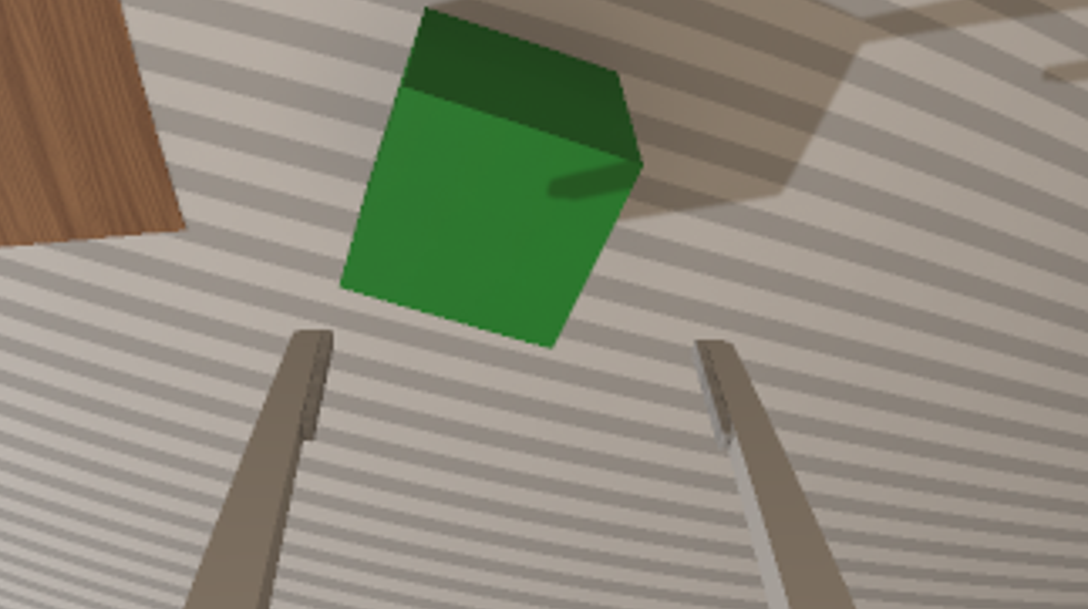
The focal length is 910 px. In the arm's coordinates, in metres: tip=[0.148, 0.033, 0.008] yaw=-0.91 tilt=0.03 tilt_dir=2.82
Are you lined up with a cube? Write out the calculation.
Cube: pixel (493, 183)
Spot straight below the gripper: (514, 241)
Gap right in the image ≈ -0.006 m
Gap up in the image ≈ 0.015 m
Image right, in the arm's axes = (cos(yaw), sin(yaw)) = (cos(-0.91), sin(-0.91)) = (0.614, -0.790)
Image up, in the arm's axes = (-sin(yaw), cos(yaw)) = (0.790, 0.614)
Move = gap right · image right + gap up · image up = -0.006 · (0.614, -0.790) + 0.015 · (0.790, 0.614) = (0.008, 0.014) m
New position = tip + move = (0.148, 0.033) + (0.008, 0.014) = (0.156, 0.047) m
Length of the move = √(0.008² + 0.014²) = 0.016 m
Lined up (within 0.02 m)? 0.016 < 0.02, so yes
